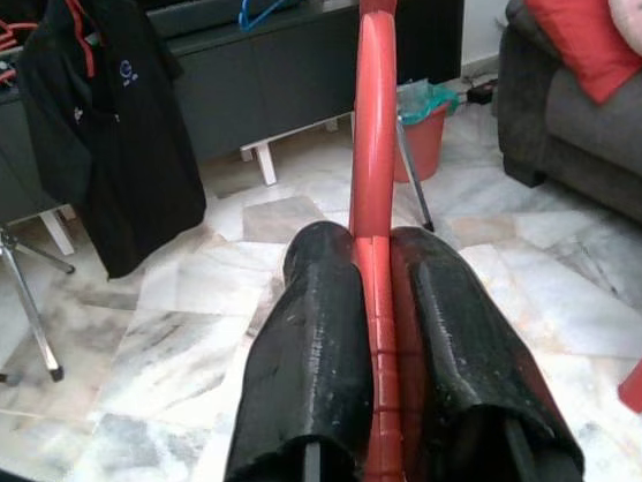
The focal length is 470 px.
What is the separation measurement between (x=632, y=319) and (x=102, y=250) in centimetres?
118.9

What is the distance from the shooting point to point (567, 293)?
1.038 metres

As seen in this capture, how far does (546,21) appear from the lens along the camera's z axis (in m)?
1.048

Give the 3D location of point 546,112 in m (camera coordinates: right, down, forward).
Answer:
(0.568, -0.323, 1.182)

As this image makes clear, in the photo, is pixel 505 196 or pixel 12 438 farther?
pixel 505 196

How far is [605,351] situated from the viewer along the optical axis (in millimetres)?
920

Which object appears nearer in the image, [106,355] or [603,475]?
[603,475]

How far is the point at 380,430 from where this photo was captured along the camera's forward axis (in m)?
0.074

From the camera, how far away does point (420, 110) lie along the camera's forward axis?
1.337 meters

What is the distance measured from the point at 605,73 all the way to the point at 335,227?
1.154m

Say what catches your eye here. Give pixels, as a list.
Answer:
- red hanger bar [374,183]

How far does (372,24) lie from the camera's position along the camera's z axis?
104mm

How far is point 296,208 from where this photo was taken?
1.478 metres

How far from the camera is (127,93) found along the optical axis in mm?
1039

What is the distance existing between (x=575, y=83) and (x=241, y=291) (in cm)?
94.7

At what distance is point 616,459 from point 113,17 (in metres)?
1.260

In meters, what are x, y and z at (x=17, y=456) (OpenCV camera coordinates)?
(-0.625, 0.443, 0.940)

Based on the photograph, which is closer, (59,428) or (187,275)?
(59,428)
